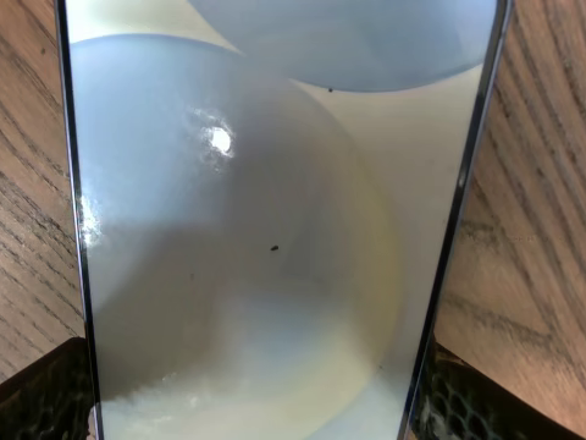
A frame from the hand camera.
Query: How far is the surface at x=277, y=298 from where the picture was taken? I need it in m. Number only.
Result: 0.080
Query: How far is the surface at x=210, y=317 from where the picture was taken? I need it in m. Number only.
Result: 0.081
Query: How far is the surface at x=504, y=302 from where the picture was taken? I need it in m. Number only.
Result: 0.099
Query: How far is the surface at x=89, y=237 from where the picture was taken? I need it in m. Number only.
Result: 0.076
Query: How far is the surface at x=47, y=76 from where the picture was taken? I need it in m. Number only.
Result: 0.079
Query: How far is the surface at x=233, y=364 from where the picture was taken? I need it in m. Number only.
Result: 0.084
